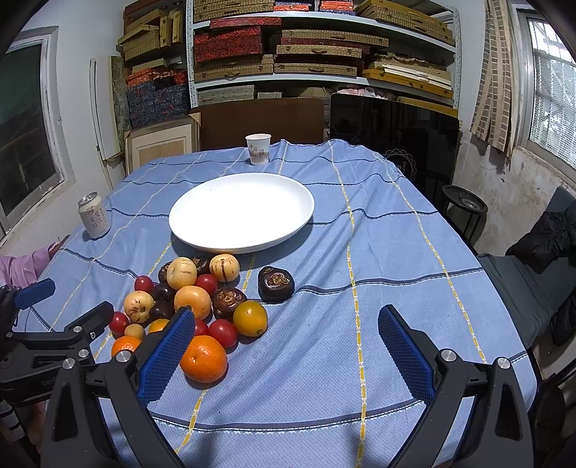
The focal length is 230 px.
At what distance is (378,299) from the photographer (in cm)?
25.7

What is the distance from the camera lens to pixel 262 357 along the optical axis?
0.203 m

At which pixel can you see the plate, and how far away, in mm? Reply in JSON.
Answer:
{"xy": [242, 212], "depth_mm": 419}

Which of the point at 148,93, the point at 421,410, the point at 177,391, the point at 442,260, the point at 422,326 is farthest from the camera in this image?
the point at 148,93

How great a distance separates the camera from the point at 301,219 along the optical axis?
0.380 metres

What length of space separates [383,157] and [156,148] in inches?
57.75

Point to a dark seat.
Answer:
[538, 287]

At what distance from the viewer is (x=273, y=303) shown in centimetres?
26.5

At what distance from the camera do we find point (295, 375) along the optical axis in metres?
0.186

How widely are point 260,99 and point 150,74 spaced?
947 mm

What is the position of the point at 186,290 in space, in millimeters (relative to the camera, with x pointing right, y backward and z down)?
(-115, -233, 63)

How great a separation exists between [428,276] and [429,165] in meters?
1.497

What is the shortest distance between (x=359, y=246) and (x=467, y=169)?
1.639 m

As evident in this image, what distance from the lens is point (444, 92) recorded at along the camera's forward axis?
1.110 m

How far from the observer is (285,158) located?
0.678 meters

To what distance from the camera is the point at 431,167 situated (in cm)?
139.4

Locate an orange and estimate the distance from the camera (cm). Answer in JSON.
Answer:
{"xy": [204, 358], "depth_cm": 16.9}

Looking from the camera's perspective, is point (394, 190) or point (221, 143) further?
point (221, 143)

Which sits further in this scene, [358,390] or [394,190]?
[394,190]

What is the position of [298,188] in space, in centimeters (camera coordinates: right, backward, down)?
(2.1, -44.2, -8.9)
